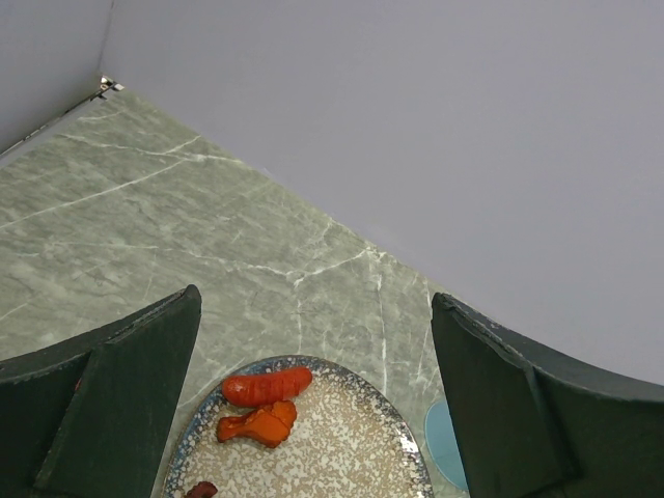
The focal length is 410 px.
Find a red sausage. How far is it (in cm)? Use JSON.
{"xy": [267, 387], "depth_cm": 36.6}
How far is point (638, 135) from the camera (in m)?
0.49
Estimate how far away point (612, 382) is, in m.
0.07
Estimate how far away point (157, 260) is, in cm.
42.4
